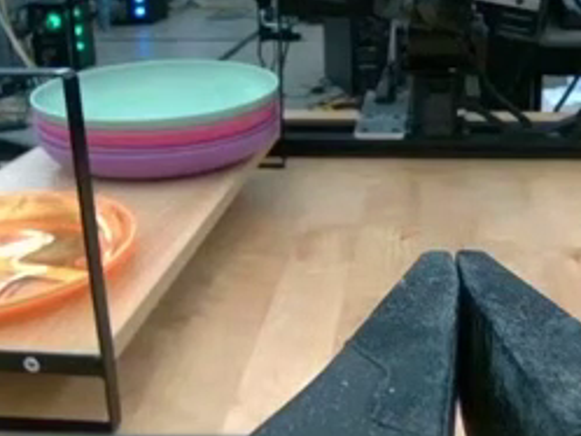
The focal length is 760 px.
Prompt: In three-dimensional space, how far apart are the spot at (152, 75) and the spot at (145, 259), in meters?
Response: about 0.291 m

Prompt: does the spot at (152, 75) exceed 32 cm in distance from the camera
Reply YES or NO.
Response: YES

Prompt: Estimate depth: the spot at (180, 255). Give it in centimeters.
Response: about 48.1 cm

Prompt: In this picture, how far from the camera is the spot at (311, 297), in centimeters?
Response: about 50.8 cm

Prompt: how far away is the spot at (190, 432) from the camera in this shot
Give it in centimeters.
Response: about 39.1 cm

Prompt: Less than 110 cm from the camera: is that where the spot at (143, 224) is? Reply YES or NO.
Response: YES

